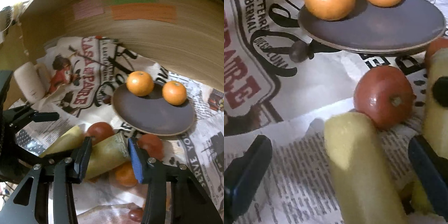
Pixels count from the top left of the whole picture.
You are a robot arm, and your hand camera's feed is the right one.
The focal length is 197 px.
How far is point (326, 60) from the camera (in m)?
0.212
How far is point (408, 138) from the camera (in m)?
0.146
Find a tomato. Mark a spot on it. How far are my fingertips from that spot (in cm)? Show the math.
Where the fingertips would meet: pixel (339, 135), depth ~ 13.1 cm
Tomato: pixel (383, 96), depth ~ 13.6 cm
Ahead = object depth - fingertip depth = 13.6 - 13.1 = 0.5 cm
Right of the fingertips ~ 3.1 cm
Down from the fingertips ~ -2.7 cm
Total distance = sqrt(ahead**2 + right**2 + down**2) = sqrt(0.5**2 + 3.1**2 + (-2.7)**2) = 4.1 cm
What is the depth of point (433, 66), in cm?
12.1
